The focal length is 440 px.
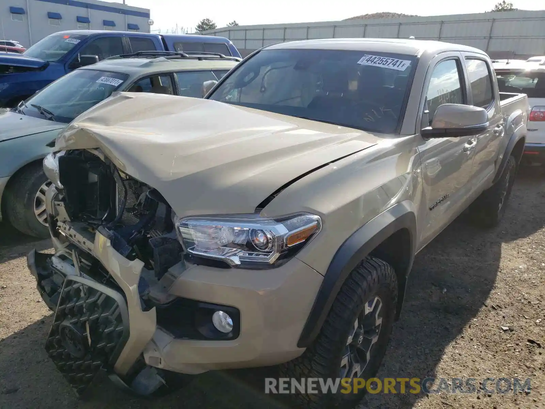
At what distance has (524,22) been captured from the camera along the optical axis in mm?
27188

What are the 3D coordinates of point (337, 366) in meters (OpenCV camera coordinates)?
(0.29, 0.74, 2.00)

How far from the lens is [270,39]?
36219mm

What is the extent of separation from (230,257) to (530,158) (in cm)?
675

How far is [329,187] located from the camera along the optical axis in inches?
76.6

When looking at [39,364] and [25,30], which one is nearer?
[39,364]

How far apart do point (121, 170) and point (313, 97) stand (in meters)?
1.58

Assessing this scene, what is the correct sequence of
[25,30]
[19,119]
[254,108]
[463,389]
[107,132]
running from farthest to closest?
[25,30]
[19,119]
[254,108]
[463,389]
[107,132]

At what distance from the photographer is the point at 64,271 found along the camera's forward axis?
7.50 feet

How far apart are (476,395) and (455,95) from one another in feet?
7.01

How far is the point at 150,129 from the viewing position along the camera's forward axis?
2316 mm

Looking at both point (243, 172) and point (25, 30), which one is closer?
point (243, 172)

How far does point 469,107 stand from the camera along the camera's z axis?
2.61 meters

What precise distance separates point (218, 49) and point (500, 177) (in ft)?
19.7

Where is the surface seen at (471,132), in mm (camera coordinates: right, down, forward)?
(1201, -437, 2670)

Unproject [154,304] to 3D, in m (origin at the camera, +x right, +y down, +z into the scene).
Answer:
(-0.47, 0.40, 1.76)

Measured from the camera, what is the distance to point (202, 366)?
1813 mm

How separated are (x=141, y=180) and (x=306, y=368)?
1.10 meters

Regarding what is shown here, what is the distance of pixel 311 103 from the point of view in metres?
3.04

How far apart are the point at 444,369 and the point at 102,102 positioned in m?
2.75

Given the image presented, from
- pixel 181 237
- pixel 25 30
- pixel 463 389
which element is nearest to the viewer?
pixel 181 237

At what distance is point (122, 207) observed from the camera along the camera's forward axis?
84.9 inches

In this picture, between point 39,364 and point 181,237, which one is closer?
point 181,237
